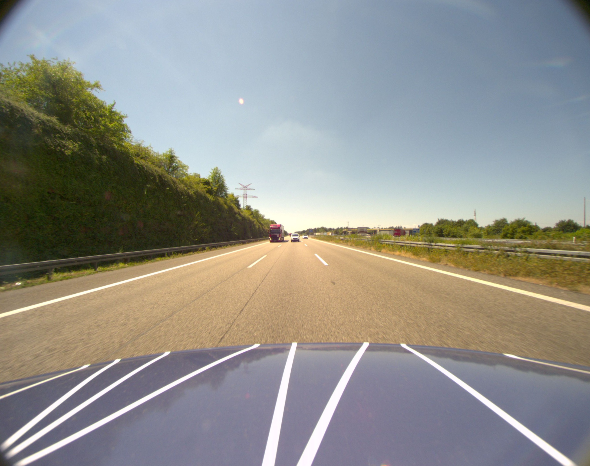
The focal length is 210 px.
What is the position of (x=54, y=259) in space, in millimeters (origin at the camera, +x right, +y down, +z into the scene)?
(-11483, 1271, 10068)

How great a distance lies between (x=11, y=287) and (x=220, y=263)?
784 cm

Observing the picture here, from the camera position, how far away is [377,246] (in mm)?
19393

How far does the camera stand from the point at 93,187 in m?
13.9

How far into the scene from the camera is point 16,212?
9776 millimetres

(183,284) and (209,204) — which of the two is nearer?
(183,284)

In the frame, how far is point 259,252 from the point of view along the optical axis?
20.6 meters

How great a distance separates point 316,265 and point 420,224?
257ft

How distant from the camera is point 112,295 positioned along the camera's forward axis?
20.6ft

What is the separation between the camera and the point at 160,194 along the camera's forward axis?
68.8ft

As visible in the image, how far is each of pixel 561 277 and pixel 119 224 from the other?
2256 cm

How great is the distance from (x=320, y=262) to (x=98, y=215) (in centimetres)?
1482

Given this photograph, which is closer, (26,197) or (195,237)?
(26,197)

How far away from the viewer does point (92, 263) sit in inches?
390

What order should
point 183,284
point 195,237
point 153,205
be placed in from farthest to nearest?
point 195,237
point 153,205
point 183,284

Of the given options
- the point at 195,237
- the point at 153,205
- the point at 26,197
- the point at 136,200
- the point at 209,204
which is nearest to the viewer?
the point at 26,197

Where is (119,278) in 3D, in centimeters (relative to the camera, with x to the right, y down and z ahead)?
(-752, 195, 903)

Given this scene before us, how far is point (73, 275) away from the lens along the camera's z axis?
385 inches

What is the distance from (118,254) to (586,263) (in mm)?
20358

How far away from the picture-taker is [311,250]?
66.7 feet

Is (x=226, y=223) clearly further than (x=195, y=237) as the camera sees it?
Yes

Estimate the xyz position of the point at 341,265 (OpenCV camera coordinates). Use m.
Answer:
(2.30, 1.63, 10.44)

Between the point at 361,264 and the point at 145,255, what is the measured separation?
1309 centimetres
